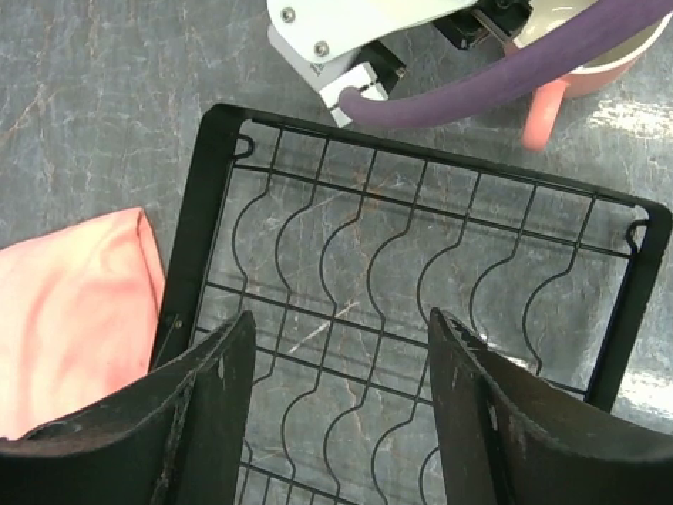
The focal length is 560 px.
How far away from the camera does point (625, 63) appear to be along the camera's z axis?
0.866 feet

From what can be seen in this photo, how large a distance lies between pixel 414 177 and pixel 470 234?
0.06 meters

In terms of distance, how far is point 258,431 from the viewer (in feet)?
1.39

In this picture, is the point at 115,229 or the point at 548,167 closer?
the point at 548,167

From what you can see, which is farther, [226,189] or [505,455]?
[226,189]

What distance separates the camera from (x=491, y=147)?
1.242 ft

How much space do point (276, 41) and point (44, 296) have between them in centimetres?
33.2

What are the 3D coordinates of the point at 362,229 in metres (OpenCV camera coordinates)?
(0.019, -0.016, 0.405)

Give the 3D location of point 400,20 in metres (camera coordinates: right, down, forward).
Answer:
(0.024, -0.085, 0.205)

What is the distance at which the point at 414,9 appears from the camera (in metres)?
0.20

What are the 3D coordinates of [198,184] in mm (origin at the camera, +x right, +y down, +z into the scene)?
(-93, -46, 376)

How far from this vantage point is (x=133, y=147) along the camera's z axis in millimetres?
457

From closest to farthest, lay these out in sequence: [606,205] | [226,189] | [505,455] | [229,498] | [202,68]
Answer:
[505,455] → [229,498] → [606,205] → [226,189] → [202,68]

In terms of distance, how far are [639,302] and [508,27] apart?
17.1cm

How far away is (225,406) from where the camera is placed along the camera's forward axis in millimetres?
113

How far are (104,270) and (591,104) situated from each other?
0.38 meters

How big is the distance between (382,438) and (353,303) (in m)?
0.10

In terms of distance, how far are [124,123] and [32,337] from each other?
190 mm

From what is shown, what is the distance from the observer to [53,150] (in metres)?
0.48

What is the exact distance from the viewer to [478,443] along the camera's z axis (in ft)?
0.30

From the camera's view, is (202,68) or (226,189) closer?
(226,189)

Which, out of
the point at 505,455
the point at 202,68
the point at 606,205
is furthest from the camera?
the point at 202,68

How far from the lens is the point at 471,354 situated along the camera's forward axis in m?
0.11
